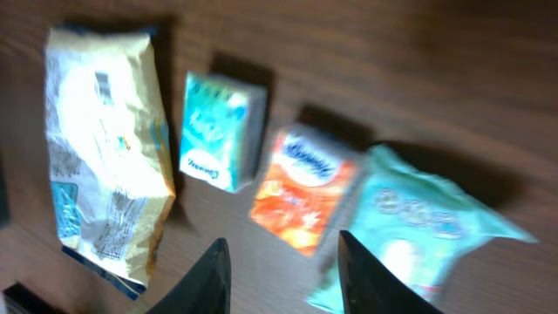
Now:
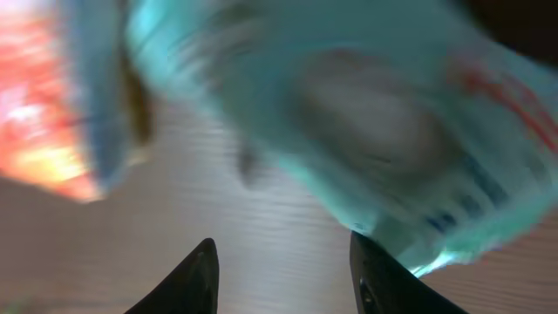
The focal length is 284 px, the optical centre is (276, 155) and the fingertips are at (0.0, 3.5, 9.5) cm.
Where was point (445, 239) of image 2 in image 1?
out of view
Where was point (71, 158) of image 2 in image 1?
[314, 238]
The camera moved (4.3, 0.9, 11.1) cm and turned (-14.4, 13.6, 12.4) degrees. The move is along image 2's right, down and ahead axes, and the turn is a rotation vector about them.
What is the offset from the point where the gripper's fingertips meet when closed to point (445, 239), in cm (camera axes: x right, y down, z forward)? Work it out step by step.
Same point in image 1: out of view, so can't triangulate
Depth ≈ 10.6 cm
Right of the camera = (x - centre x) × depth / focal length = (445 - 276) × 10.6 / 284 = 6.3 cm
Down from the camera = (y - centre y) × depth / focal length = (239 - 155) × 10.6 / 284 = 3.1 cm
Offset = (right, down, depth) - fingertips = (6.3, 3.1, 10.6) - (0.0, 3.5, 9.5) = (6.3, -0.4, 1.1) cm
Would closing now pinch that exact spot? no
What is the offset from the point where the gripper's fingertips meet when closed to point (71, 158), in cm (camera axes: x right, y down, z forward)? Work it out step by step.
Same point in image 1: (314, 238)
Lens distortion: small
Corrected for the turn = (314, 238) rotated by (14.4, -13.6, -12.4) degrees = (255, 162)
Shift in x = 255 - 71 = 184 px
Pixels from centre = 255 - 276 = -21 px
Depth = (focal length × move right - pixels from centre × move ahead) / shift = (284 × 4.3 - (-21) × 11.1) / 184 = (1221.2 - (-233.1)) / 184 = 1454.3 / 184 = 7.9 cm
Right of the camera = (x - centre x) × depth / focal length = (71 - 276) × 7.9 / 284 = -5.7 cm
Down from the camera = (y - centre y) × depth / focal length = (158 - 155) × 7.9 / 284 = 0.1 cm
Offset = (right, down, depth) - fingertips = (-5.7, 0.1, 7.9) - (0.0, 3.5, 9.5) = (-5.7, -3.4, -1.6) cm
Would closing now pinch that exact spot? no
